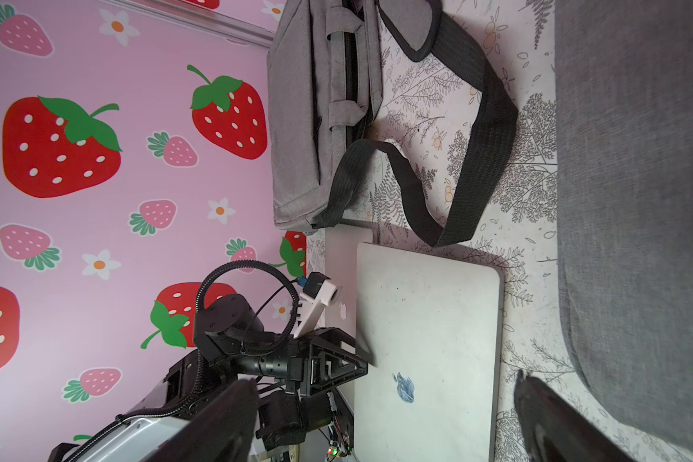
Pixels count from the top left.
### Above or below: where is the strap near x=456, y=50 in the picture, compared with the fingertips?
Above.

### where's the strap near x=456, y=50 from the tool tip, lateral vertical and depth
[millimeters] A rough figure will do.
Right: 67mm / up: 123mm / forward: 253mm.

